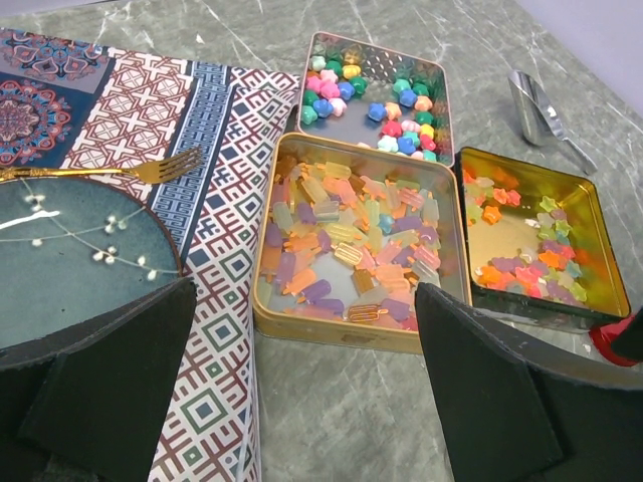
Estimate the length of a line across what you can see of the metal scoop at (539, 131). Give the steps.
True size ≈ 5.5 cm
Opposite edges: (527, 140), (559, 117)
Apparent size = √((559 - 527)² + (140 - 117)²) = 39 px
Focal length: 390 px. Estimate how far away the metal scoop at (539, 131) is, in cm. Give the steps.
Depth = focal length · true size / apparent size = 390 · 5.5 / 39 = 55.0 cm
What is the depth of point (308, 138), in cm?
37.8
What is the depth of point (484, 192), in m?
0.46
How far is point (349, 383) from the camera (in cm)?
33.2
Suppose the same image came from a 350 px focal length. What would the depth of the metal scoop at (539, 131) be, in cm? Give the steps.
Depth = focal length · true size / apparent size = 350 · 5.5 / 39 = 49.4 cm
